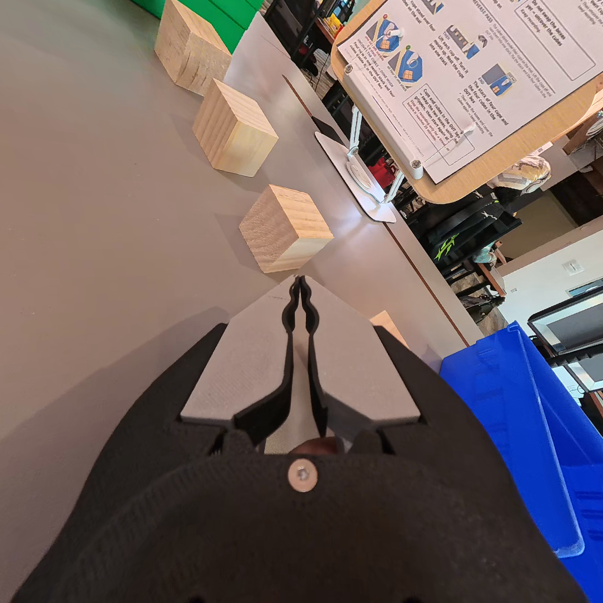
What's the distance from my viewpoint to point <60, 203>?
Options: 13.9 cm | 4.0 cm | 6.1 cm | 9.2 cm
13.9 cm
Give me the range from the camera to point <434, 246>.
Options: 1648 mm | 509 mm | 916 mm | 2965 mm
1648 mm
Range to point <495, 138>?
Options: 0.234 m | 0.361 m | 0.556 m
0.361 m
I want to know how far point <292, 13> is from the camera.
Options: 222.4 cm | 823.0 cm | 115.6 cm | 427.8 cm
222.4 cm
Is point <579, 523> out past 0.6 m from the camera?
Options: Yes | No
No
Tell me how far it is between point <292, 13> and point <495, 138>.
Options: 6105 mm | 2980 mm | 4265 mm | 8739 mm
2980 mm
